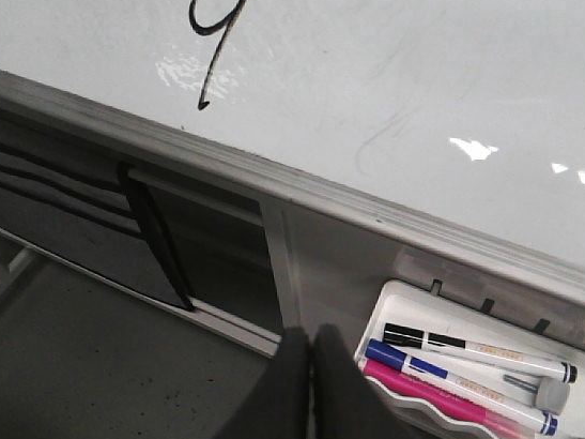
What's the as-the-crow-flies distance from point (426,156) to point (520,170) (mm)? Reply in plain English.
~48 mm
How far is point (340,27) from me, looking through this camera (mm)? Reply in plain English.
Point (340,27) sits about 288 mm away.
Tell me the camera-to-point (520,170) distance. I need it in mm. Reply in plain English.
About 264 mm from the camera.
